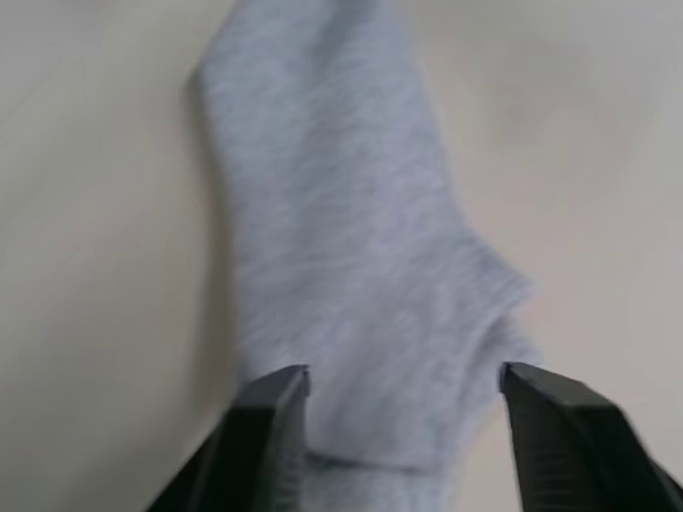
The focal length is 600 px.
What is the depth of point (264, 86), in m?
0.183
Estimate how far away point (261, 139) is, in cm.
17.1
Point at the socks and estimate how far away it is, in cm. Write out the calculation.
Position in the image: (345, 233)
Edge pixels: (233, 266), (472, 230)
Span in the image = √((472 - 233)² + (266 - 230)²) = 242 px
True span ≈ 6.7 cm
Depth = focal length · true span / span in the image = 600 · 6.7 / 242 = 16.6 cm
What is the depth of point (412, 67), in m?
0.202
